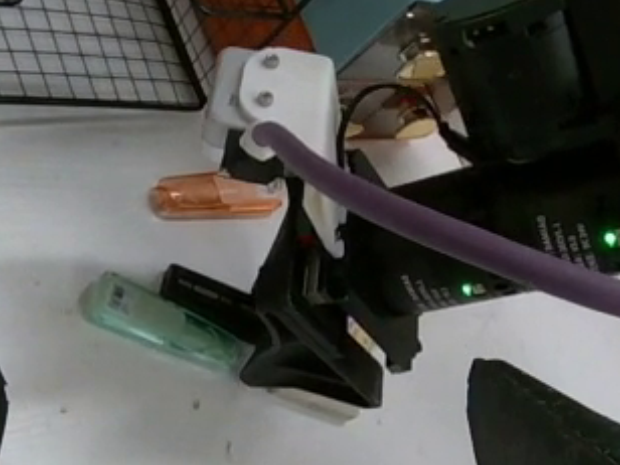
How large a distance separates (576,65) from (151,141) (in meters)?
0.257

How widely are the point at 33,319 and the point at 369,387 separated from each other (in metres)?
0.160

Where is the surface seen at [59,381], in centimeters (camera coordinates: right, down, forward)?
(-11.5, 6.8, 35.1)

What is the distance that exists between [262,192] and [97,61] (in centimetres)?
12.1

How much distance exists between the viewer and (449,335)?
1.774 ft

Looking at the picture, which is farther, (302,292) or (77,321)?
(77,321)

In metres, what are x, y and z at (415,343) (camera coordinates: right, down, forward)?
(0.048, 0.051, 0.361)

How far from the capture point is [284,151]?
245mm

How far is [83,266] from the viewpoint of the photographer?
15.24 inches

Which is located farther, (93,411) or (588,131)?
(93,411)

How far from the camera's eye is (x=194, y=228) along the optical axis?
17.41 inches

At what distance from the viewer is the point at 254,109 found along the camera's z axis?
0.917ft

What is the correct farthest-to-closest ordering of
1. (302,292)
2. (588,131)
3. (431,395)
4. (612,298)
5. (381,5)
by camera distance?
(431,395)
(381,5)
(302,292)
(588,131)
(612,298)

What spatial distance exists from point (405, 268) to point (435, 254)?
0.014 meters

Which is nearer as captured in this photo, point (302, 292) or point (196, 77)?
point (302, 292)

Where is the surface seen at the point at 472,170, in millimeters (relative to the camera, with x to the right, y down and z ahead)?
(63, -24, 315)

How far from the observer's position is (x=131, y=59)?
468 mm

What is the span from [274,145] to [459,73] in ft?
0.238

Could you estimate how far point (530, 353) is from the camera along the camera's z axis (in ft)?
1.924

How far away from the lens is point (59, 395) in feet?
1.143

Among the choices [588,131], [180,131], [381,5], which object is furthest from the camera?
[180,131]

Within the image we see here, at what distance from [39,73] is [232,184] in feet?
0.397

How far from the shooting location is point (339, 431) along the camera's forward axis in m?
0.443
